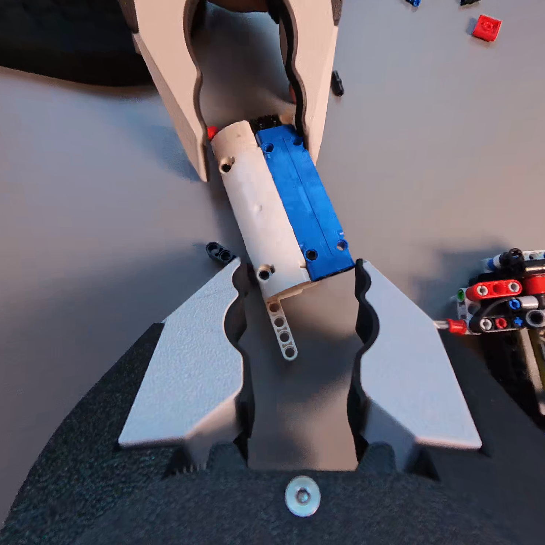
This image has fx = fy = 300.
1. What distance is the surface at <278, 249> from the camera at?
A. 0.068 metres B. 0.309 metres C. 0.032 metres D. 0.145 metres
D
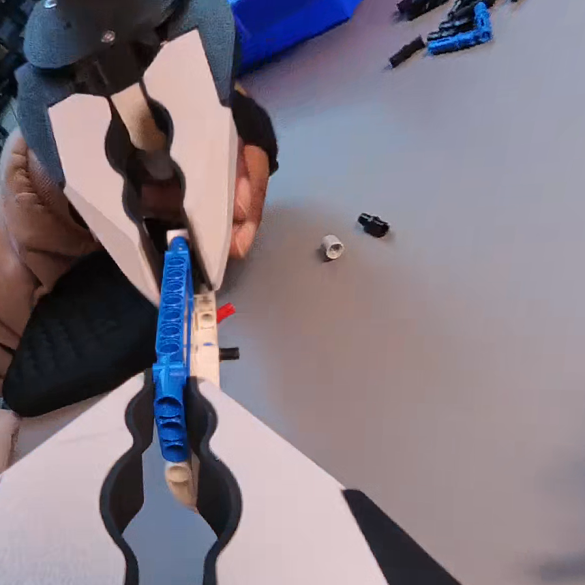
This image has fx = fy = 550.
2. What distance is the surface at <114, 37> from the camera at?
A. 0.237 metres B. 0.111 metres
A
